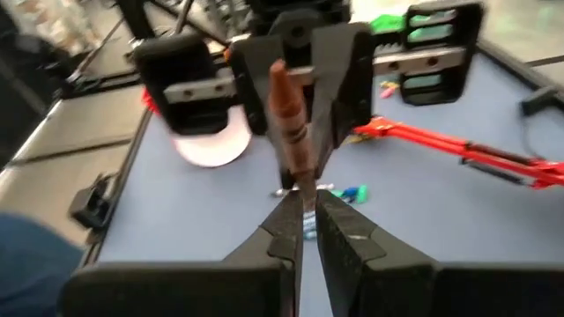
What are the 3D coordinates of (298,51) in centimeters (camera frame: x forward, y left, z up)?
(16.1, -1.0, 5.9)

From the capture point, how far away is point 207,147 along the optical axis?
486 mm

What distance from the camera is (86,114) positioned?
2.339 meters

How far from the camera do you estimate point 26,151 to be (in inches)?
81.22

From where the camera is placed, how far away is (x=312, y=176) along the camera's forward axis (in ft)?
0.348

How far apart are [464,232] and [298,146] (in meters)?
0.339

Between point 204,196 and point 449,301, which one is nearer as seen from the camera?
point 449,301

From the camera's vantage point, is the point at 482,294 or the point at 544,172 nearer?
the point at 482,294

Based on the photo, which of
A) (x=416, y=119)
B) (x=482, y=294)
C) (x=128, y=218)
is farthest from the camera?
(x=416, y=119)

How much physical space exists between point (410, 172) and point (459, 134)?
4.63 inches

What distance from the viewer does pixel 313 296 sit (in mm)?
310

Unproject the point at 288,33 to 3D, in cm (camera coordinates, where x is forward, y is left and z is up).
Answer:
(15.7, -0.4, 6.8)

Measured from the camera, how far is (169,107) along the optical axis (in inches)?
7.16

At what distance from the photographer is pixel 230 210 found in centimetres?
40.9

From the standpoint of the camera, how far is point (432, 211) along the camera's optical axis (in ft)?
1.180

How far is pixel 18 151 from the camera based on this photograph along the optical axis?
2.053m

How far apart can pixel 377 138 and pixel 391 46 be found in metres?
0.323

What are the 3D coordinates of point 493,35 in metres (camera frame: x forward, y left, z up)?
(2.238, -1.675, 0.958)

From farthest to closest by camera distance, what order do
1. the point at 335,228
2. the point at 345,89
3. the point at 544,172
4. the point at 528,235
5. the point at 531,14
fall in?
1. the point at 531,14
2. the point at 528,235
3. the point at 544,172
4. the point at 345,89
5. the point at 335,228

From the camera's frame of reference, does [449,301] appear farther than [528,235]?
No

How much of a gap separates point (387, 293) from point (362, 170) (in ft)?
1.280

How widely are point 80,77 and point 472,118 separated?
3.025ft

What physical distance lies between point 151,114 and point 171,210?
0.288 metres
